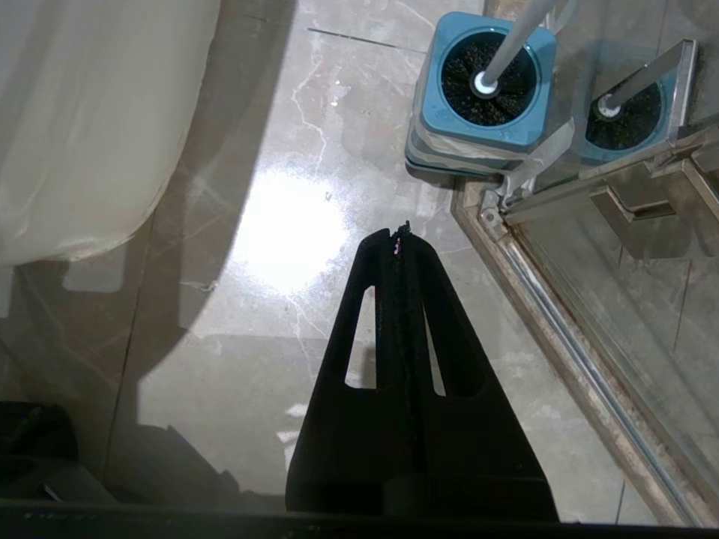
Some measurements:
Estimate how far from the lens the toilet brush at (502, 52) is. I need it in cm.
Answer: 35.2 cm
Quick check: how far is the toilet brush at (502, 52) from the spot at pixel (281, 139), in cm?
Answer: 27.9 cm
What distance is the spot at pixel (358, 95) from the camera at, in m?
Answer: 0.557 m
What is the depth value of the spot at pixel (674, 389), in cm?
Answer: 50.8 cm
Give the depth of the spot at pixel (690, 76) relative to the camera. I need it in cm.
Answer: 23.0 cm
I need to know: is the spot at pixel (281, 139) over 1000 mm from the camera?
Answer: No
